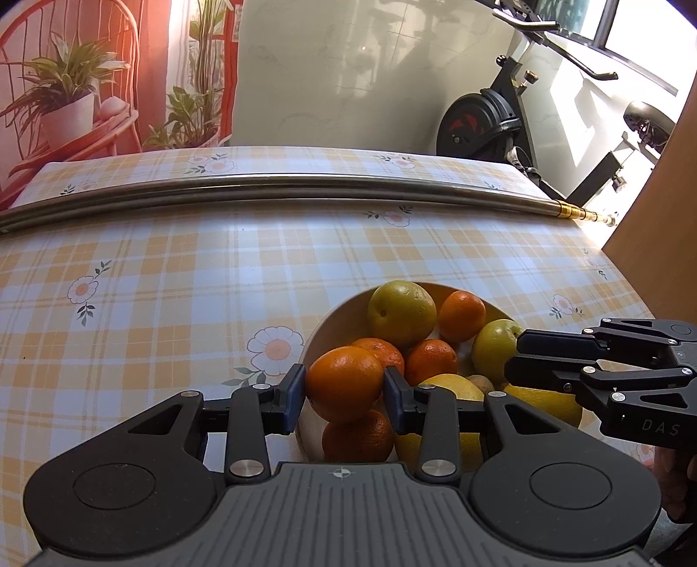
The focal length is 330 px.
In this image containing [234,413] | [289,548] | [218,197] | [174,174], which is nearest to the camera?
[289,548]

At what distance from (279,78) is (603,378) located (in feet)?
4.492

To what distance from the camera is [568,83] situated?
87.4 centimetres

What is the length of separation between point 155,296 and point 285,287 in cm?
10.3

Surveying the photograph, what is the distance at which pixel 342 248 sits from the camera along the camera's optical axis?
0.296 metres

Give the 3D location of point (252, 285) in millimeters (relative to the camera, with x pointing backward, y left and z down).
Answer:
(-246, 69, -8)

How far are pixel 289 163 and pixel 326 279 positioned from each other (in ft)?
0.691

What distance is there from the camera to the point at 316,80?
113.4cm

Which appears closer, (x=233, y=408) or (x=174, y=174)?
(x=233, y=408)

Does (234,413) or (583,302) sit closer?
(234,413)

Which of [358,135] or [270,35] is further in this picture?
[358,135]

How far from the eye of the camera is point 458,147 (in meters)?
1.213

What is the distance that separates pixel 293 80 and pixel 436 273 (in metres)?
1.202

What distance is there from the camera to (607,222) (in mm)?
514

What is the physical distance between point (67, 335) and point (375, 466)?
242mm

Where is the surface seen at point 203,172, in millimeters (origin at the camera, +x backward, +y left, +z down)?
(-349, 167, -149)

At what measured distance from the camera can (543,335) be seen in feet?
0.544

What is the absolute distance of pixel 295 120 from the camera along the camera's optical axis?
1236 mm

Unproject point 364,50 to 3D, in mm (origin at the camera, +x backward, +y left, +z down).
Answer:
(-1076, -91, -1018)

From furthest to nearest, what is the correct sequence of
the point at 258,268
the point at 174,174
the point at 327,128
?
the point at 327,128 > the point at 174,174 > the point at 258,268

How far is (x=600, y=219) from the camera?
0.502 m

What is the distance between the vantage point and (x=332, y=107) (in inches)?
49.10

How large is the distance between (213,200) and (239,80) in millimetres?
1068
